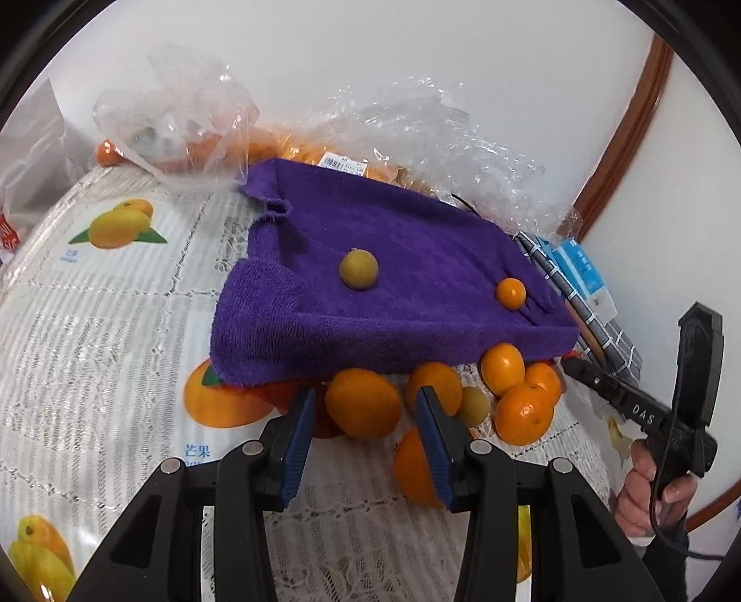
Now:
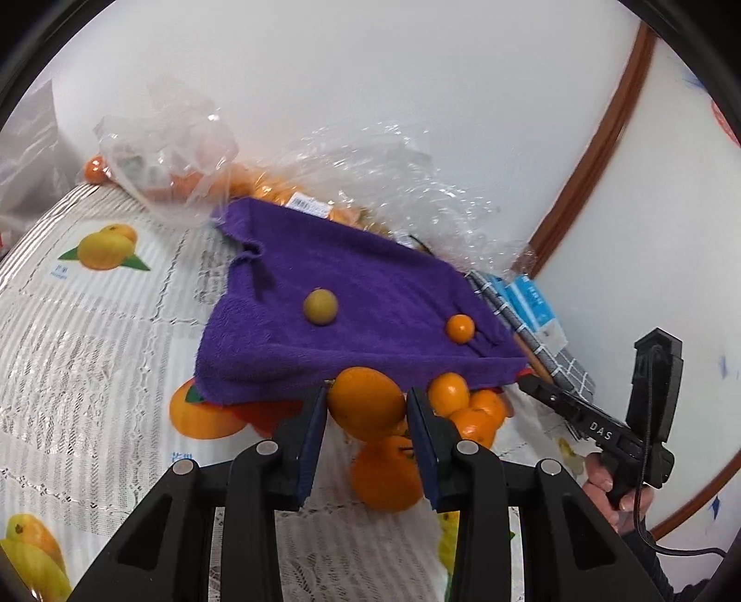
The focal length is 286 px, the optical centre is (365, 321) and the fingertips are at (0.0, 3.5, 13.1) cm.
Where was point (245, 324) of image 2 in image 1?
[266, 291]
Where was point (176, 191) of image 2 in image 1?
[193, 159]
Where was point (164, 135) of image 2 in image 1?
[172, 102]
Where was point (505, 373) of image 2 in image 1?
[558, 343]
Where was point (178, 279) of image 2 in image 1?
[197, 248]
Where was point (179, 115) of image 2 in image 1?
[186, 79]
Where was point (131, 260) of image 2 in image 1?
[146, 234]
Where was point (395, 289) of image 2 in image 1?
[440, 250]
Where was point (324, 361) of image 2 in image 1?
[362, 332]
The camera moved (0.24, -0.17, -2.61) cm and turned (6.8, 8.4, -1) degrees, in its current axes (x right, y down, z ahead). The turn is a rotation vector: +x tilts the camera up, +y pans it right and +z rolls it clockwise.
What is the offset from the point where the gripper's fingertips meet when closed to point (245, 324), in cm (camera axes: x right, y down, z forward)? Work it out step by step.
In image 1: (266, 291)
Lens distortion: too large to triangulate
Depth by eye ≈ 13.4 cm
Right of the camera ≈ -6.0 cm
Down from the camera ≈ 0.2 cm
From the fingertips = (right, down, depth) - fingertips = (-6.0, 0.2, 13.4) - (0.0, 3.5, 13.1) = (-6.0, -3.3, 0.3) cm
If I closed now, would that point be between the fingertips? no
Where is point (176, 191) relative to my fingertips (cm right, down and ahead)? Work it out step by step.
In image 1: (193, 159)
Lens distortion: too large to triangulate
Depth by eye ≈ 20.9 cm
Right of the camera ≈ -18.2 cm
Down from the camera ≈ -12.5 cm
From the fingertips = (right, down, depth) - fingertips = (-18.2, -12.5, 20.9) - (0.0, 3.5, 13.1) = (-18.2, -16.0, 7.8) cm
If I closed now, would that point be between the fingertips? no
